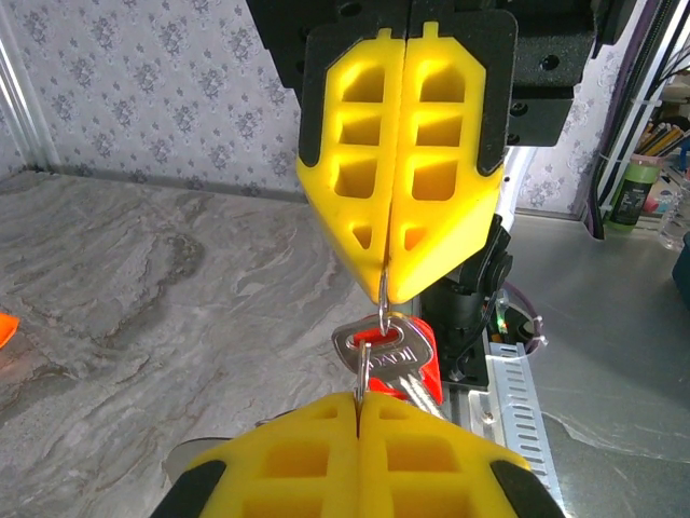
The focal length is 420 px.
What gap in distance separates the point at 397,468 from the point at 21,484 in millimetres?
397

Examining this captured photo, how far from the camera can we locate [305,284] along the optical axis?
0.548 metres

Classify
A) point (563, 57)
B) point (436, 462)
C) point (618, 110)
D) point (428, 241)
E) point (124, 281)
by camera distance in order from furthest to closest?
point (618, 110), point (124, 281), point (563, 57), point (428, 241), point (436, 462)

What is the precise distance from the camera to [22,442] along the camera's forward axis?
356 mm

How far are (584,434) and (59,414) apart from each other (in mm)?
484

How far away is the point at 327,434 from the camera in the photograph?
0.072m

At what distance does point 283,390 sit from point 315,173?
0.349 meters

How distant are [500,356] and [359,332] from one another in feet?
1.343

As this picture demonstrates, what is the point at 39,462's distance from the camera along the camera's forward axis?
0.344 m

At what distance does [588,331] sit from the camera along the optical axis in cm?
50.5

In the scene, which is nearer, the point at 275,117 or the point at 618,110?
the point at 618,110

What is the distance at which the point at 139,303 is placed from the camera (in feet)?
1.637

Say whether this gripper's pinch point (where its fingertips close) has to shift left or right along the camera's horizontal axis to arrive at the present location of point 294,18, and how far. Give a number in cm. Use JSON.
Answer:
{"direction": "left", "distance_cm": 1.8}

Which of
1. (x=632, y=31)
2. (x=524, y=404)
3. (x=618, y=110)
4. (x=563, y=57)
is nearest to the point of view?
(x=563, y=57)

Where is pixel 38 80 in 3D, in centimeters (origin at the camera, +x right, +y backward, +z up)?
(-55.4, -74.3, 31.8)

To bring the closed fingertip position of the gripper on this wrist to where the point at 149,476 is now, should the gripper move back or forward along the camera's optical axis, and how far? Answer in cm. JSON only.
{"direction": "forward", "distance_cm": 24.7}

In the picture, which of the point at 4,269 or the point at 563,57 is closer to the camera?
the point at 563,57

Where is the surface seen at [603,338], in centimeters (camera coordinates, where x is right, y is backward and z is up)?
(30.0, -49.8, -9.3)

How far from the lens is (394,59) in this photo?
10.3 centimetres

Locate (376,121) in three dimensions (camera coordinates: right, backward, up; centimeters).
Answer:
(0.6, -10.3, 3.4)

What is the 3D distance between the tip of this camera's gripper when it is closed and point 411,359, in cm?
2.2

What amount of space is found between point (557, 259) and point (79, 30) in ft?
2.768

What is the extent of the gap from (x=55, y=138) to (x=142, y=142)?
0.594 ft

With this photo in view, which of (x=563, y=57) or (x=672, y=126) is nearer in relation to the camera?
(x=563, y=57)

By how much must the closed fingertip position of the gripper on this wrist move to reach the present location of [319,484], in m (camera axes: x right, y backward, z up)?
(-0.006, 0.034, 0.004)

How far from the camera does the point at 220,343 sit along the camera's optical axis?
1.503ft

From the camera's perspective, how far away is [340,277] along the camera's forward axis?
0.562m
